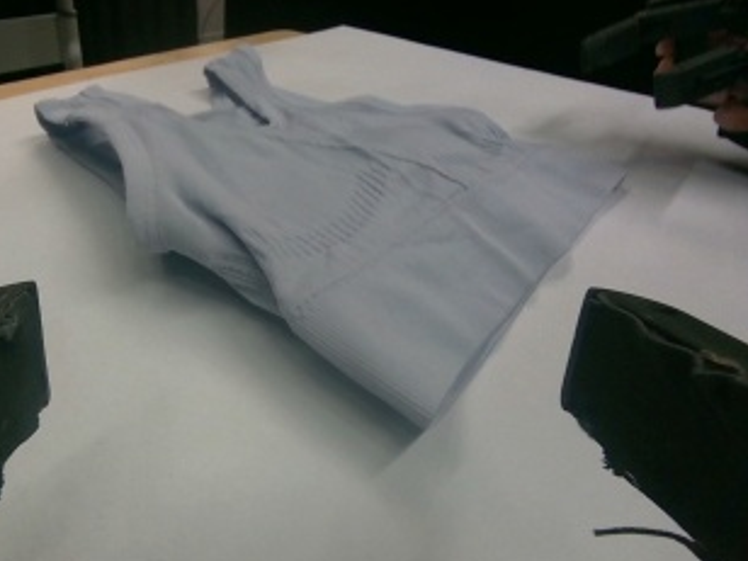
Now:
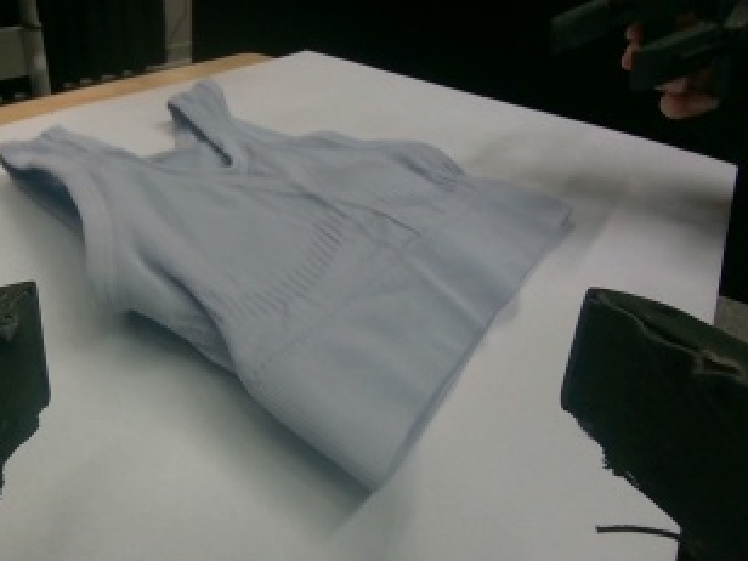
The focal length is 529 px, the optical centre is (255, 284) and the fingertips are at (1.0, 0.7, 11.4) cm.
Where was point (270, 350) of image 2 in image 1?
[314, 288]
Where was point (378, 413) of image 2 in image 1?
[426, 355]
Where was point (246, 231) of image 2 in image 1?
[287, 180]
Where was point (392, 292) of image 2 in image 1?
[438, 242]
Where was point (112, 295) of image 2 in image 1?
[152, 234]
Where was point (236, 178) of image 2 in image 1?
[276, 131]
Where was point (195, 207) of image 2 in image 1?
[235, 156]
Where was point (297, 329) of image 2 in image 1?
[341, 270]
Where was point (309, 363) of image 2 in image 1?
[354, 302]
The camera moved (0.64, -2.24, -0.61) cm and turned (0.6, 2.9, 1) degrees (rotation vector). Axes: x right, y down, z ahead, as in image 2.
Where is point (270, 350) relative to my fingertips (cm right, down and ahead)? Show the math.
Match in image 1: (314, 288)
Lens distortion: small
Corrected for the turn = (314, 288) rotated by (-0.6, -2.9, -1) degrees = (287, 293)
Disparity in y = 293 - 350 = -57 px
Pixels from centre = 293 - 284 = 9 px
Depth = (focal length * move down - pixels from centre * move ahead) / disparity = (529 * (-2.24) - 9 * (-0.61)) / (-57) = (-1184.96 - (-5.49)) / (-57) = -1179.47 / (-57) = 20.7 cm
Right of the camera = (x - centre x) * depth / focal length = (270 - 255) * 20.7 / 529 = 0.6 cm
Down from the camera = (y - centre y) * depth / focal length = (350 - 284) * 20.7 / 529 = 2.6 cm
From the fingertips = (right, down, depth) - fingertips = (0.6, 2.6, 20.7) - (1.0, 0.7, 11.4) = (-0.4, 1.9, 9.3) cm
Would the fingertips close on that exact spot? no
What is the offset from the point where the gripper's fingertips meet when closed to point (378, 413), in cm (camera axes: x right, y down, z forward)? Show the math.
Match in image 1: (426, 355)
Lens distortion: small
Corrected for the turn = (426, 355) rotated by (-0.6, -2.9, -1) degrees = (398, 357)
Disparity in y = 357 - 413 = -56 px
Pixels from centre = 357 - 284 = 73 px
Depth = (focal length * move down - pixels from centre * move ahead) / disparity = (529 * (-2.24) - 73 * (-0.61)) / (-56) = (-1184.96 - (-44.53)) / (-56) = -1140.43 / (-56) = 20.4 cm
Right of the camera = (x - centre x) * depth / focal length = (378 - 255) * 20.4 / 529 = 4.7 cm
Down from the camera = (y - centre y) * depth / focal length = (413 - 284) * 20.4 / 529 = 5.0 cm
From the fingertips = (right, down, depth) - fingertips = (4.7, 5.0, 20.4) - (1.0, 0.7, 11.4) = (3.7, 4.3, 9.0) cm
Would the fingertips close on that exact spot? no
